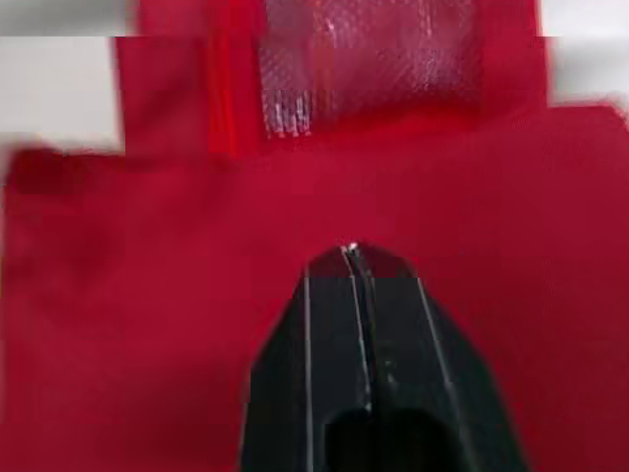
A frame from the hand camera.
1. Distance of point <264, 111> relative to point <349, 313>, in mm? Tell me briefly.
About 153mm apart.
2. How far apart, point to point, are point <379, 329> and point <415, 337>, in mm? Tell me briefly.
Looks like 5mm.
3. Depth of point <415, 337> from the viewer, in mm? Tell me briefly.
64mm from the camera.
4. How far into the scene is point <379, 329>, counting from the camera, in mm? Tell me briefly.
Maybe 65mm.
